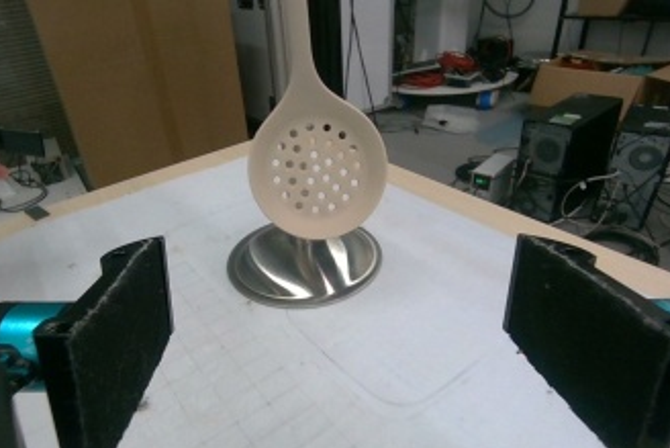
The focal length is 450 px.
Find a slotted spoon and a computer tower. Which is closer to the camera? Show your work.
Slotted spoon: at (317, 168), depth ≈ 37.0 cm
Computer tower: at (648, 133), depth ≈ 137.2 cm
Comparison: 37.0 < 137.2
Closer to the camera: slotted spoon
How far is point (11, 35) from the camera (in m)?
2.02
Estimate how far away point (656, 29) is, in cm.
269.7
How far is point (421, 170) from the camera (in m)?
2.15
